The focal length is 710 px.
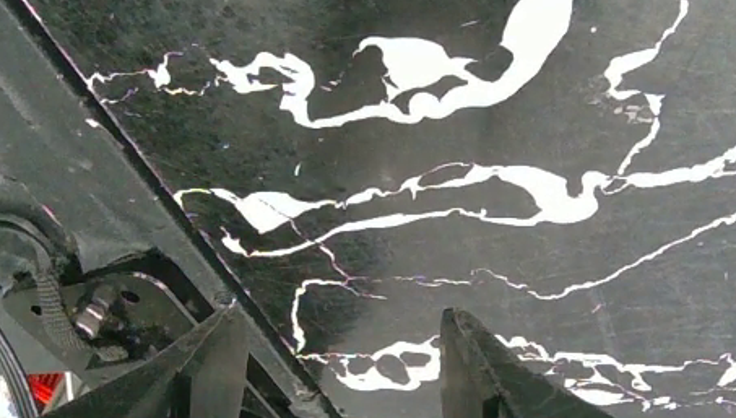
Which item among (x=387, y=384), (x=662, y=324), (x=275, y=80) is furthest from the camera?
(x=387, y=384)

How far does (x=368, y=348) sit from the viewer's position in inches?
9.03

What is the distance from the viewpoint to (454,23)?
14.5cm

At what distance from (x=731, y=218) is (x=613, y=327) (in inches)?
1.94

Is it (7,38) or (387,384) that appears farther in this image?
(387,384)

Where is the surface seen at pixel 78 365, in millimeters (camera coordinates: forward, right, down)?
(259, -107, 58)

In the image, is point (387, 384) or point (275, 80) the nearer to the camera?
point (275, 80)

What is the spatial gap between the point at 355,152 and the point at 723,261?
97 millimetres

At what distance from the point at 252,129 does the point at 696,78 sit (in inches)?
3.94

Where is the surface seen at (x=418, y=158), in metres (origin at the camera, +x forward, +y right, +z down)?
(0.171, 0.012, -0.012)

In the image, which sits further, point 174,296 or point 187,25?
point 174,296

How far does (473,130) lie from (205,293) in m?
0.108

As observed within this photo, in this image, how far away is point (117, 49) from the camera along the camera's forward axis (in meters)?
0.164

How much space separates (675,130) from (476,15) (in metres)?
0.051

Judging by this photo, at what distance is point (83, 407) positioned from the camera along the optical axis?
0.292ft

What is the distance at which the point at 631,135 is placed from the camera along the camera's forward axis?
0.155m

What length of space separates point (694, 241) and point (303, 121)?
101 millimetres

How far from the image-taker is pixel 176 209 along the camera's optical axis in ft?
0.668

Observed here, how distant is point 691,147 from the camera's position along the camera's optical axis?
0.508ft

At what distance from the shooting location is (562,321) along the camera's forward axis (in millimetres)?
203

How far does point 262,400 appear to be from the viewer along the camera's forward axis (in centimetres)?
25.5

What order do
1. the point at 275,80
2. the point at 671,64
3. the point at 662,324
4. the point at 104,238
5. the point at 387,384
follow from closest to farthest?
the point at 671,64 → the point at 275,80 → the point at 662,324 → the point at 104,238 → the point at 387,384

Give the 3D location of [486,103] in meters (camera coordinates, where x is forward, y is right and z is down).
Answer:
(0.156, 0.026, -0.023)
